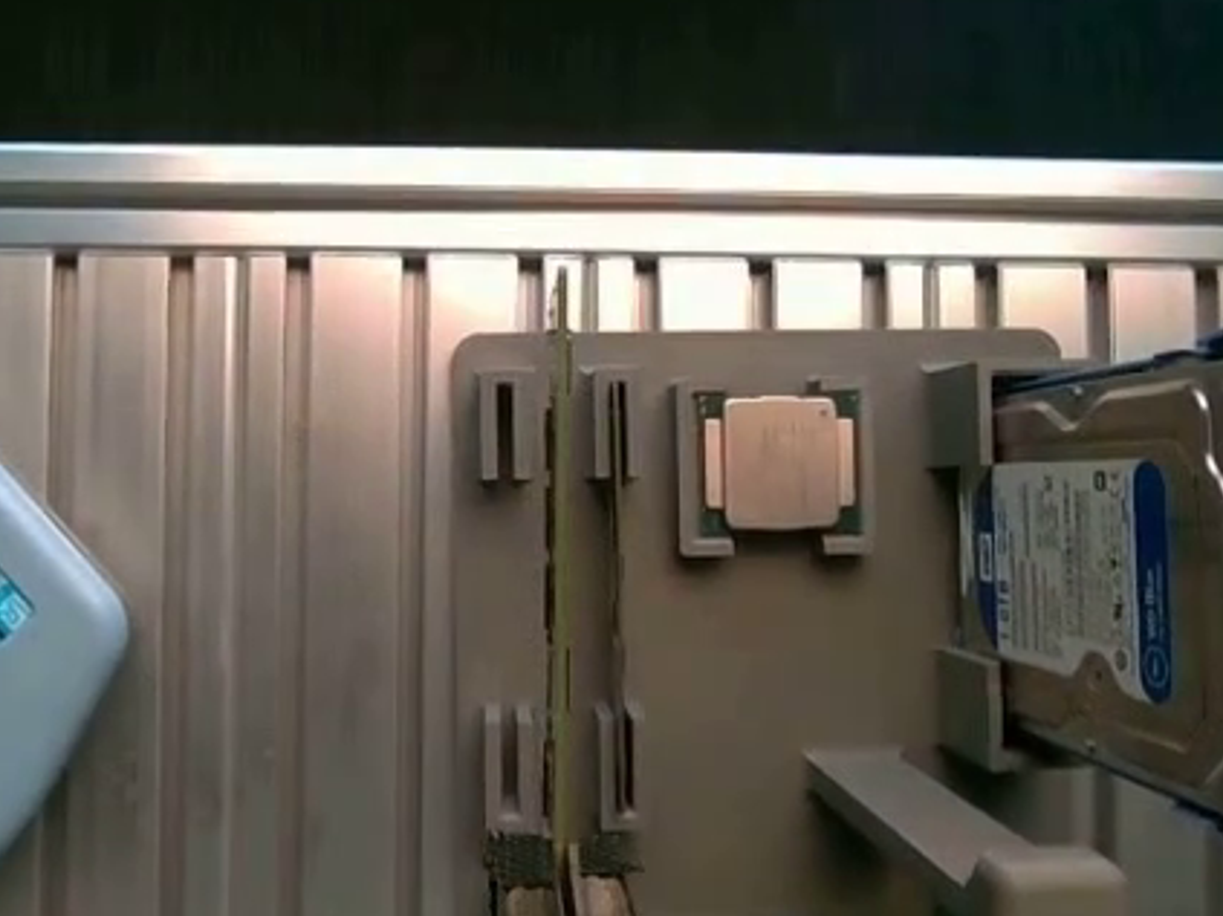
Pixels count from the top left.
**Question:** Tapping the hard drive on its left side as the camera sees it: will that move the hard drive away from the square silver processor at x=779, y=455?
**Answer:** Yes.

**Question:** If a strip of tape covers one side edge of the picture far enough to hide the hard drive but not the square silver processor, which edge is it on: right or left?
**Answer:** Right.

